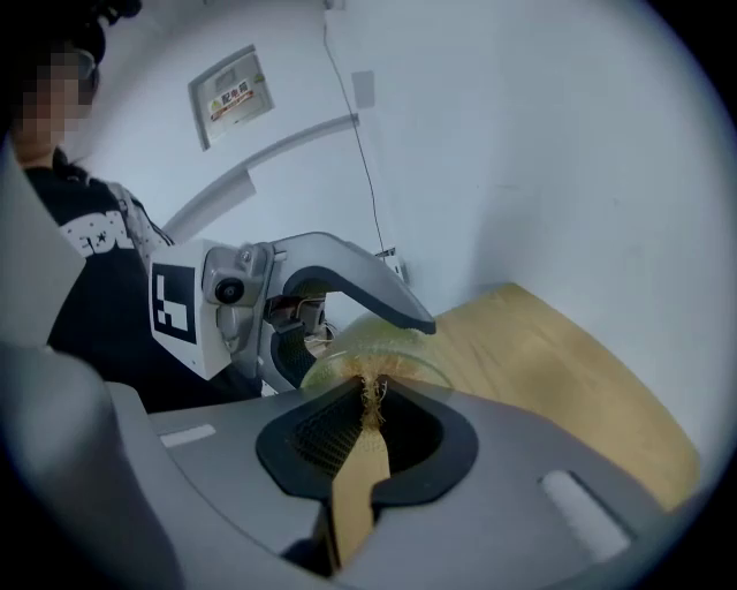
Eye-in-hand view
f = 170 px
Q1. The spot at (298, 363) is how far from the camera in centimeters?
A1. approx. 12.1 cm

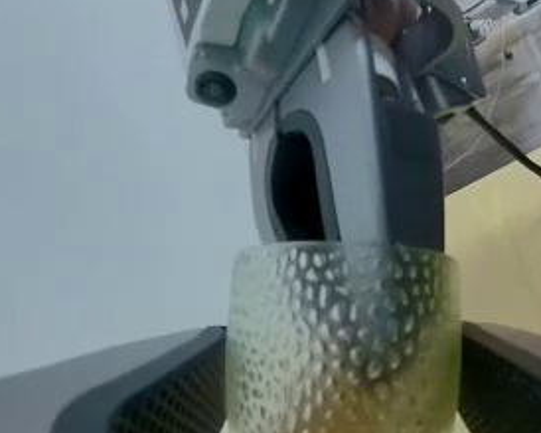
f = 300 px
Q2. The cup at (342, 341) is how far from the camera in centimeters?
A2. approx. 6.5 cm

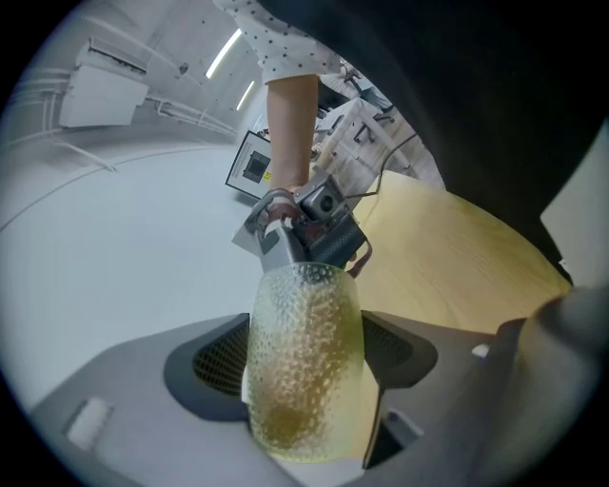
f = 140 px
Q3. The spot at (226, 238) is how far from the camera in centimeters?
A3. approx. 66.0 cm

